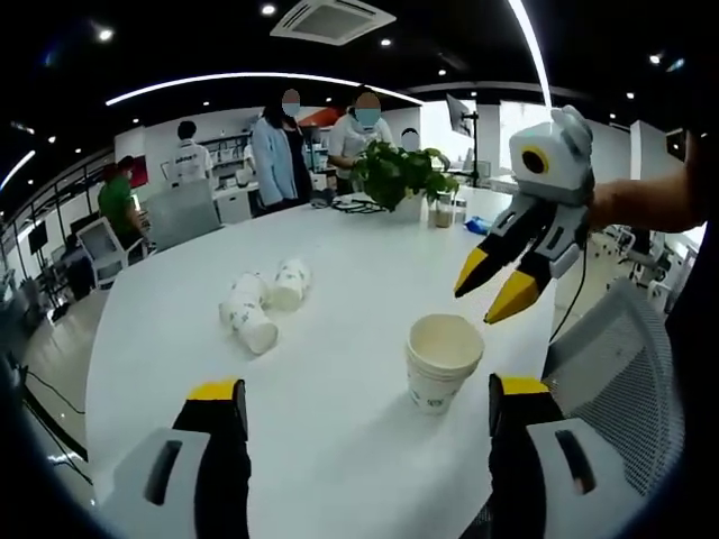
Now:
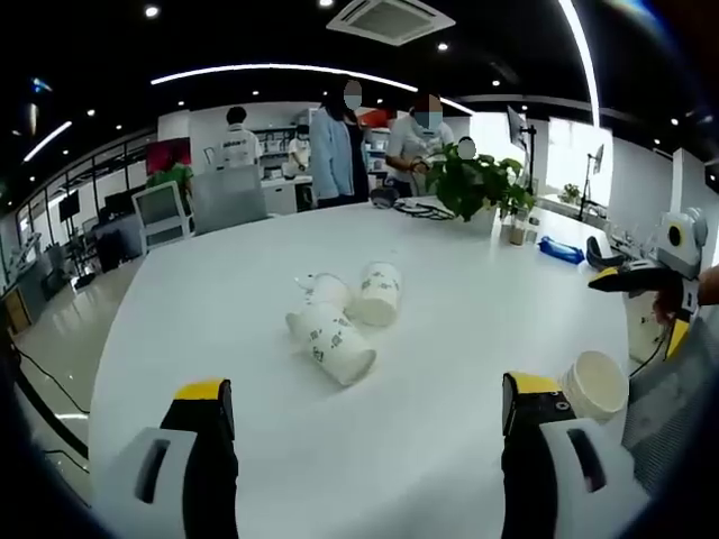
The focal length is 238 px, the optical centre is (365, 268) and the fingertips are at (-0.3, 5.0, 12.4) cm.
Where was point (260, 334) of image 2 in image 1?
[203, 325]
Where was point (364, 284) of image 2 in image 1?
[277, 277]
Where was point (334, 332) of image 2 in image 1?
[243, 313]
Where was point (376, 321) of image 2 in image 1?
[287, 306]
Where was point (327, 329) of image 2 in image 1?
[239, 311]
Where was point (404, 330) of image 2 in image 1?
[311, 312]
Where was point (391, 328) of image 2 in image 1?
[299, 311]
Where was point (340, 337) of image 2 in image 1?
[248, 315]
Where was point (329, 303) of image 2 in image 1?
[245, 294]
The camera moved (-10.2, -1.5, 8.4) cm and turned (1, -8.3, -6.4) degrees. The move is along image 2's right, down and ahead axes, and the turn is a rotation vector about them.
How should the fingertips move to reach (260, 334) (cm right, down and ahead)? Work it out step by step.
Same point in image 1: (203, 325)
Lens distortion: too large to triangulate
Depth ≈ 31.8 cm
Right of the camera ≈ -15.5 cm
Down from the camera ≈ 9.6 cm
Offset = (right, down, depth) - fingertips = (-15.5, 9.6, 31.8) - (-0.3, 5.0, 12.4) = (-15.2, 4.6, 19.4) cm
Would the fingertips close on that exact spot? no
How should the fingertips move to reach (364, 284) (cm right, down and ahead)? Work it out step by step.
Same point in image 1: (277, 277)
Lens distortion: too large to triangulate
Depth ≈ 35.6 cm
Right of the camera = (x - centre x) × depth / focal length = (364 - 365) × 35.6 / 238 = -0.1 cm
Down from the camera = (y - centre y) × depth / focal length = (284 - 268) × 35.6 / 238 = 2.4 cm
Offset = (right, down, depth) - fingertips = (-0.1, 2.4, 35.6) - (-0.3, 5.0, 12.4) = (0.2, -2.6, 23.2) cm
Would the fingertips close on that exact spot? no
